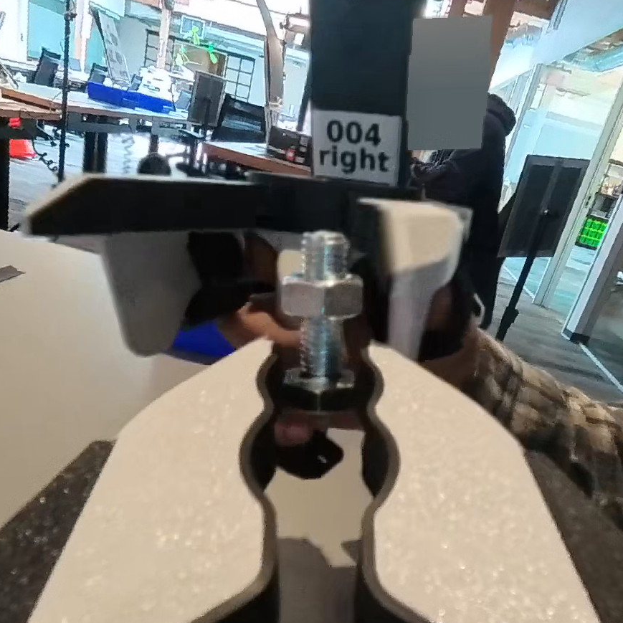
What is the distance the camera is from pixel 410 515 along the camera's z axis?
0.078m

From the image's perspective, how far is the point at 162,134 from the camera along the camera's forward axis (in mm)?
4766

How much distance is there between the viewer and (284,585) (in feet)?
0.947

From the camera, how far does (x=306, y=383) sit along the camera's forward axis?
122 mm

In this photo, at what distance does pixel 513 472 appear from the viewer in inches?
3.40

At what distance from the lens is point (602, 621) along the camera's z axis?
6.2 centimetres

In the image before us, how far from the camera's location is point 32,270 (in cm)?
68.2

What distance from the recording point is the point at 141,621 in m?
0.063
